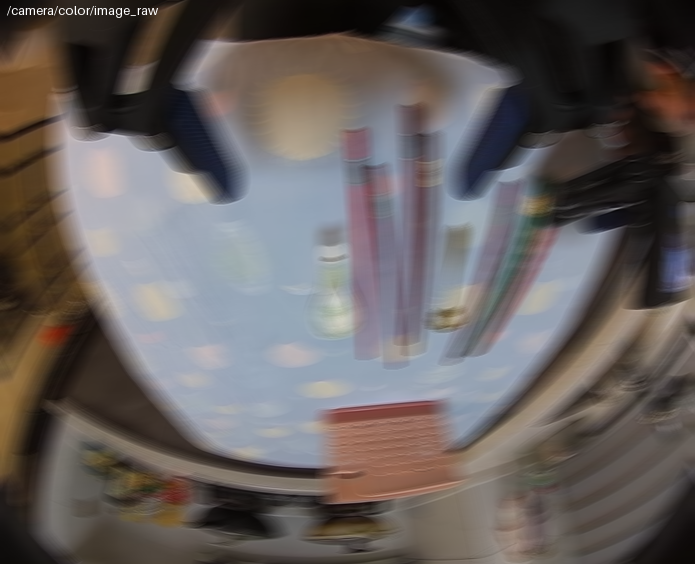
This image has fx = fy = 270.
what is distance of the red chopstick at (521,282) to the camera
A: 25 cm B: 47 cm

A

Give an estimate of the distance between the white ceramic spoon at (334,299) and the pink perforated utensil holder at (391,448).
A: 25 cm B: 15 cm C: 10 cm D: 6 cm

A

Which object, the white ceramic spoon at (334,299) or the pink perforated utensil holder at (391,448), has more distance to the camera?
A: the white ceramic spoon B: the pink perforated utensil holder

B

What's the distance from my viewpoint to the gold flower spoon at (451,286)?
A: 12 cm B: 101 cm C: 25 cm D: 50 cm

C

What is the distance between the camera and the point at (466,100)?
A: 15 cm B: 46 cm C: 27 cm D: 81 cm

A

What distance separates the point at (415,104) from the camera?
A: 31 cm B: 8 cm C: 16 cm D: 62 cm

C

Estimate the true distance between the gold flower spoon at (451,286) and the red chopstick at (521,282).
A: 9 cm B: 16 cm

A

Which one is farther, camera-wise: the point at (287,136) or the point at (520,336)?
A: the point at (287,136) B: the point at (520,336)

B

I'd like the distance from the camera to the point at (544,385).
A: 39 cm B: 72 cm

A

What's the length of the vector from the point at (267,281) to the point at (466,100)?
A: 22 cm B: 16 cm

A

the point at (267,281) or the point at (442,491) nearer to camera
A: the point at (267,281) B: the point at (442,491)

A

